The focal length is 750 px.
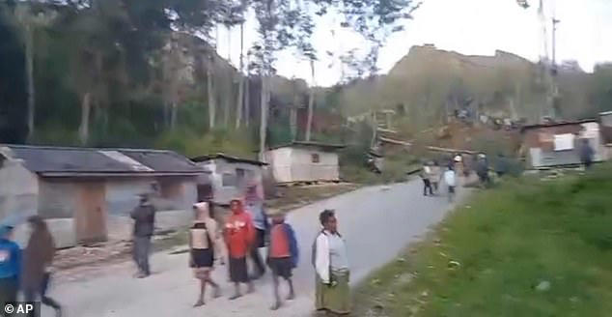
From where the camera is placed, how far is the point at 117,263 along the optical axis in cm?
437

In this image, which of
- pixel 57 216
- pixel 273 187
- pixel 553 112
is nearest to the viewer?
pixel 57 216

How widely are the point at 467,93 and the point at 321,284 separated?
215cm

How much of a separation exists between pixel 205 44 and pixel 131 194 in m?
1.16

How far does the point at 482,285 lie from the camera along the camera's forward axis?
5172 mm

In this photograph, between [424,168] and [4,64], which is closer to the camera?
[4,64]

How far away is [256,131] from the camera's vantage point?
5.15m

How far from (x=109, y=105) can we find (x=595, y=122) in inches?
165

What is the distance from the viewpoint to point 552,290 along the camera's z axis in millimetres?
5121

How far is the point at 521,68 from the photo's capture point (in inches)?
245

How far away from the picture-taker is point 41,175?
4.25 m

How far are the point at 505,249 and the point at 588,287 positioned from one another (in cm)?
78

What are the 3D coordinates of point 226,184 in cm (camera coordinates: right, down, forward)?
(-52, 17, 486)

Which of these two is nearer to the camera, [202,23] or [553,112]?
[202,23]

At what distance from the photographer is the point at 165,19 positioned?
4.97 m

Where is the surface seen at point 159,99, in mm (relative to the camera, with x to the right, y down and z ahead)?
(-950, -386, 4859)

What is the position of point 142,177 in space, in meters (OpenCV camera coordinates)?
(-1.01, 0.12, 4.62)

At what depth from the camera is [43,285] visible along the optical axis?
157 inches

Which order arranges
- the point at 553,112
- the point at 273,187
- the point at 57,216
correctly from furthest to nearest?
the point at 553,112
the point at 273,187
the point at 57,216

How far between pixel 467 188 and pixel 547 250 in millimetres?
910

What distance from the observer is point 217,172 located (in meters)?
4.90

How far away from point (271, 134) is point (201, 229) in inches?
36.0

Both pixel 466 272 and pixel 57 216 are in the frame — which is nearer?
pixel 57 216
